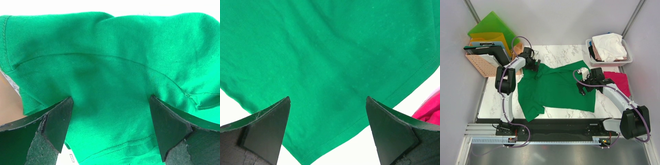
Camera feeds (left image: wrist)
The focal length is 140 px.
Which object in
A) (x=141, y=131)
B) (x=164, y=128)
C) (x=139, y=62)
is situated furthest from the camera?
(x=141, y=131)

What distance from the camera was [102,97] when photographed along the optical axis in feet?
0.47

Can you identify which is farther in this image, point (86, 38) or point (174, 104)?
point (174, 104)

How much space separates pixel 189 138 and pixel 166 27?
0.293 ft

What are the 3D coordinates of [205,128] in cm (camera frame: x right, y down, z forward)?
(4.3, 2.1, 6.1)

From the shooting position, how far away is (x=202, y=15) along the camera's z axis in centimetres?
11.2

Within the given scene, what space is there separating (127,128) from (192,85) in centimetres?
8.7

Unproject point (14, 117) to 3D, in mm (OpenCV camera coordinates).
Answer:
(-98, 35, 134)

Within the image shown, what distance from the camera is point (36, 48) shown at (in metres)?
0.11

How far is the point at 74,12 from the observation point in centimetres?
11.0

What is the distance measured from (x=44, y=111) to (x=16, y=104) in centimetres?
6.4

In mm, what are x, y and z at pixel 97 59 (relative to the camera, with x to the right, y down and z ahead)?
(-14, -22, 125)

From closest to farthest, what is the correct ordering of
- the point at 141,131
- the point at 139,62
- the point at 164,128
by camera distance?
the point at 164,128 < the point at 139,62 < the point at 141,131

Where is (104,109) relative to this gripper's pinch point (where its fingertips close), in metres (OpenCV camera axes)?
(-0.006, 0.011, 0.000)

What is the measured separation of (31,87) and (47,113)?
48 millimetres

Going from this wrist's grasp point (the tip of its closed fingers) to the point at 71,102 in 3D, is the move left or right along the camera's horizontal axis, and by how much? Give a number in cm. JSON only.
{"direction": "left", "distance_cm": 4.1}

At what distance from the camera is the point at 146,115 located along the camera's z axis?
159mm

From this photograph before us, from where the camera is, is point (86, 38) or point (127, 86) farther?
point (127, 86)

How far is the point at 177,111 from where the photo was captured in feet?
0.32

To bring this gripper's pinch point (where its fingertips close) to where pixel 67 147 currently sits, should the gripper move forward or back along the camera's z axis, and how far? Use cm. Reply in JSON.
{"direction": "forward", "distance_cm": 2.5}

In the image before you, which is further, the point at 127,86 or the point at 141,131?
the point at 141,131

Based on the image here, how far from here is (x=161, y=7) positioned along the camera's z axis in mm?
119

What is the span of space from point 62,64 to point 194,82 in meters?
0.13

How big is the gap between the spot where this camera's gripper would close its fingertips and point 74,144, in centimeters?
7.3

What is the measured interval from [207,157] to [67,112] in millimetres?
111

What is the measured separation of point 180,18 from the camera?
0.11m

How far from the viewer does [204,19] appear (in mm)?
113
